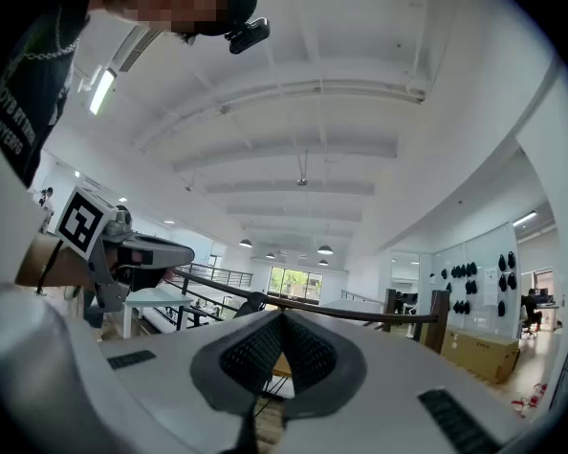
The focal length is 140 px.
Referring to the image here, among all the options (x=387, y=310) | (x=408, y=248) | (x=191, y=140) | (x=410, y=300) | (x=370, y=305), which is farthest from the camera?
(x=410, y=300)

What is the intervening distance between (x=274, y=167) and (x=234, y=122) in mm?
1448

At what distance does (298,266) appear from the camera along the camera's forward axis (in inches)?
242.26

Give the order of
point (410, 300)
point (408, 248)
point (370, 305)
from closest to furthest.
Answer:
point (370, 305) < point (408, 248) < point (410, 300)

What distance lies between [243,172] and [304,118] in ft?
7.536

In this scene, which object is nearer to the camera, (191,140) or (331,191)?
(191,140)

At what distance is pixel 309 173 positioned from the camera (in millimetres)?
3514

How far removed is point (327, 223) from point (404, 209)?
3610 mm

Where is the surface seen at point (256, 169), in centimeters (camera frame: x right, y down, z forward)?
(-71.7, -151.7, 367.1)

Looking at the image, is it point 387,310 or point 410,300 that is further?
point 410,300

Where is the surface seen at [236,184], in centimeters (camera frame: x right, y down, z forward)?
(-153.0, -137.4, 450.9)

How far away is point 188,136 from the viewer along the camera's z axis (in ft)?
8.612

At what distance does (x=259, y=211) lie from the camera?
550.3 cm

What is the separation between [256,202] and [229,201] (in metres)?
1.100

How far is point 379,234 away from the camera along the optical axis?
294.3 cm

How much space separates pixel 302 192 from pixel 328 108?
2.484m

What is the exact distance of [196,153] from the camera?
315.2 centimetres

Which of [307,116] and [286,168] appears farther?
[286,168]

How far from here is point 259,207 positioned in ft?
18.179

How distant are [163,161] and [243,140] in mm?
2884

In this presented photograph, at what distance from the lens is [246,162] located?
342.1 centimetres

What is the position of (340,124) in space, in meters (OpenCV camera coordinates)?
(0.940, -1.730, 2.076)

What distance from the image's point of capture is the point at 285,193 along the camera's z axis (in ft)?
14.405
